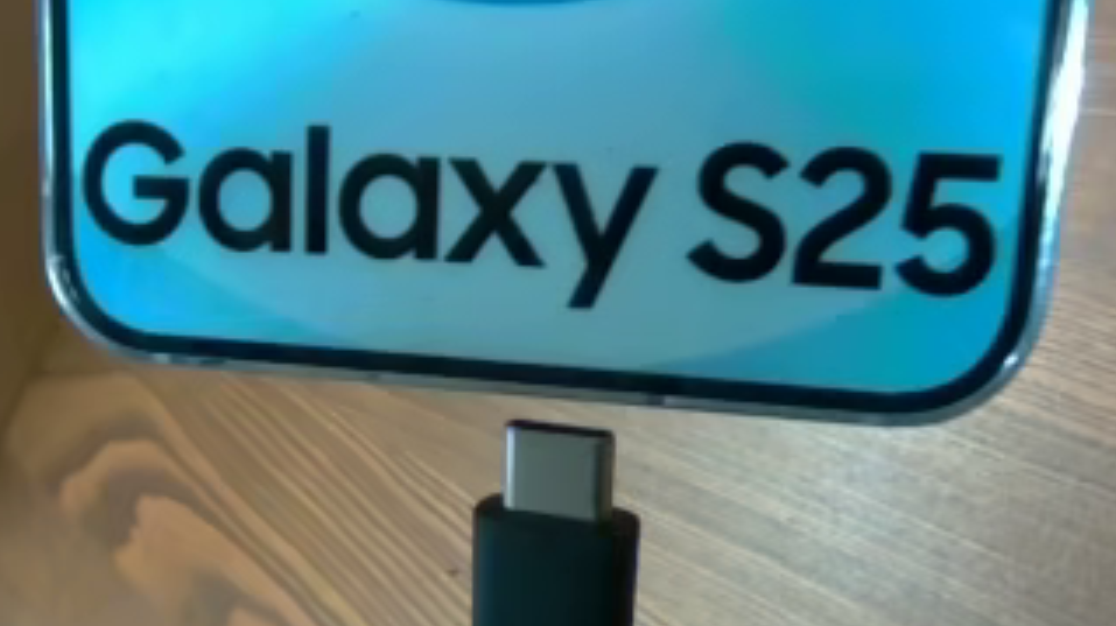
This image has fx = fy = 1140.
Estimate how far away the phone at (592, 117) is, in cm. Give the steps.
Real size ≈ 6.2 cm
Endpoints: (47, 117), (1075, 117)
Size in pixels = 1075 − 47 = 1028 px
Depth = focal length × real size / size in pixels = 1140 × 6.2 / 1028 = 6.9 cm
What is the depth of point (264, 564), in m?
0.600
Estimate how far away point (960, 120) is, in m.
0.065
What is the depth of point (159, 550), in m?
0.666
